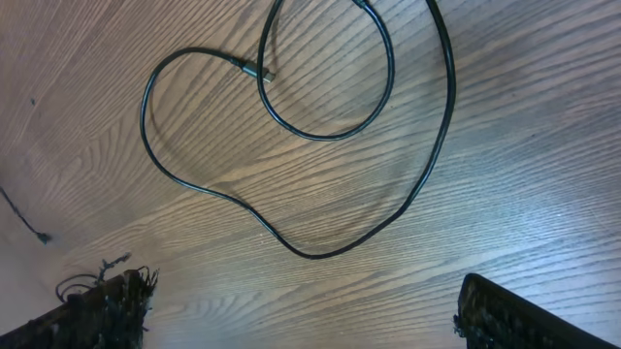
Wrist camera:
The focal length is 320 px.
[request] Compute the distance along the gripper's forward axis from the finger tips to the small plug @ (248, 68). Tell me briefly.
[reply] Roughly 22.9 centimeters ahead of the tips.
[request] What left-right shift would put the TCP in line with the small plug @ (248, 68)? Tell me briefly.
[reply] 5.5 centimeters to the left, more or less.
